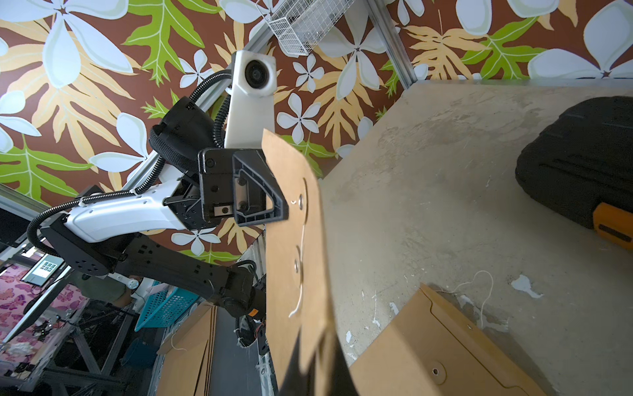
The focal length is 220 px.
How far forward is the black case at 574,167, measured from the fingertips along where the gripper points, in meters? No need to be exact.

0.20m.

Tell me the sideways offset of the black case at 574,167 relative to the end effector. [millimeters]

Right 318mm.

